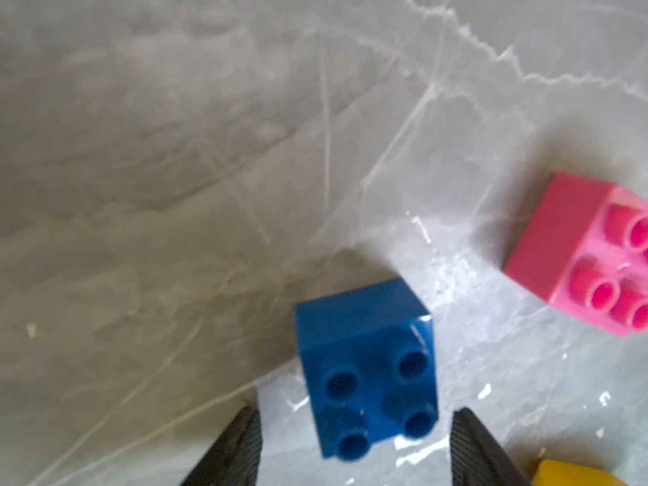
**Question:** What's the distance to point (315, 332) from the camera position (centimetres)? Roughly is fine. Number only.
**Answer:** 8

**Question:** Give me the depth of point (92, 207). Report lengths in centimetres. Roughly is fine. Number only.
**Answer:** 8

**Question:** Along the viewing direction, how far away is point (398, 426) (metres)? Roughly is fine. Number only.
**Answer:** 0.08

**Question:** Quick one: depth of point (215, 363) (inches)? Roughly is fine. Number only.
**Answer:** 4

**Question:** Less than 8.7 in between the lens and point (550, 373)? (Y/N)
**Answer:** Y

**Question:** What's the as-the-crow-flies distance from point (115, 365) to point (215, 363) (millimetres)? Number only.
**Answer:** 23

